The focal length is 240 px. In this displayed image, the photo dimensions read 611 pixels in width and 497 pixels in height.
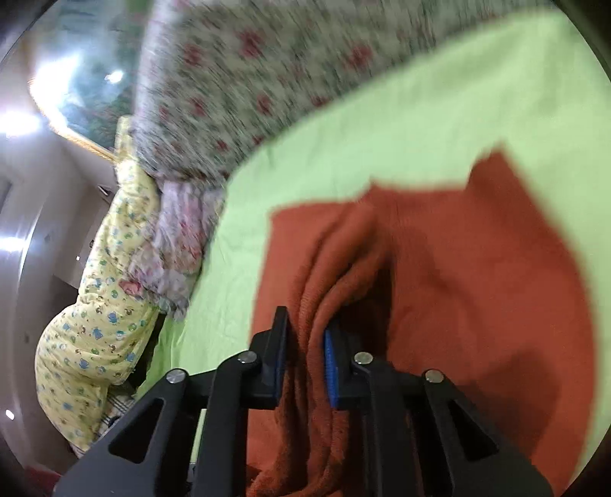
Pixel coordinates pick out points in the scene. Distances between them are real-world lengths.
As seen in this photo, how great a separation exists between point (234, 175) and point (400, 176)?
0.405 m

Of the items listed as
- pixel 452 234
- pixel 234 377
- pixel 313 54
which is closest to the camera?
pixel 234 377

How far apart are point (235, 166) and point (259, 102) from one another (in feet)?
0.679

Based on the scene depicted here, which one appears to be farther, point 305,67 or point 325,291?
point 305,67

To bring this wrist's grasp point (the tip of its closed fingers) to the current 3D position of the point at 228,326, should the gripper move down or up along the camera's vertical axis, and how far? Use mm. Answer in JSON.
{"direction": "down", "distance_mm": 83}

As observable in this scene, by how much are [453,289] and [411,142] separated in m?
0.138

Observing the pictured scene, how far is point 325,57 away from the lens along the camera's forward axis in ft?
0.682

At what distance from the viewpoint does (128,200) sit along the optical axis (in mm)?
575

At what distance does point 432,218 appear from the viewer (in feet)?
0.485

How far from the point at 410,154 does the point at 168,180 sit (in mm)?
630

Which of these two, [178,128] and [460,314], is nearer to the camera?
[460,314]

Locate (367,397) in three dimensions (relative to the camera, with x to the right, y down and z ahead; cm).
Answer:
(2.0, 4.5, 6.2)

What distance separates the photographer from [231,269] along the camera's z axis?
42.6 centimetres

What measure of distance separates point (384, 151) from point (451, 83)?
0.106m

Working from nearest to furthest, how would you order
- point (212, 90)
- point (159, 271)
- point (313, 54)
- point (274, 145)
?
point (313, 54)
point (212, 90)
point (274, 145)
point (159, 271)

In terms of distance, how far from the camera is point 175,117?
35.2 cm

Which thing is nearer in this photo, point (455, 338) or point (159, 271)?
point (455, 338)

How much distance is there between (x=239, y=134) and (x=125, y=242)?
0.482 metres

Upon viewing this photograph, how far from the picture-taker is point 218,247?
50.5 cm

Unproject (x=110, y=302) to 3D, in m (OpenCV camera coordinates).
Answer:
(-0.541, 0.138, 0.487)

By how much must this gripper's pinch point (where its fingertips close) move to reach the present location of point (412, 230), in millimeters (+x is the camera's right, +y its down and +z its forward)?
(78, -53, 27)

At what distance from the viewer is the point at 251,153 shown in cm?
43.6

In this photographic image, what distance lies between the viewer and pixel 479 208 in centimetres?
11.9

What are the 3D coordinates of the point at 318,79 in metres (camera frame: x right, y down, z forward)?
(0.020, -0.224, 0.244)

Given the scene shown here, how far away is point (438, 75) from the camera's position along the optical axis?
0.152m

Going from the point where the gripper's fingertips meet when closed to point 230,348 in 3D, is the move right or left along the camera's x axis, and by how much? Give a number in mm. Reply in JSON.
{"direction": "left", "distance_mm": 115}

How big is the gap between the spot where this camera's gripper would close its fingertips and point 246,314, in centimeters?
22.7
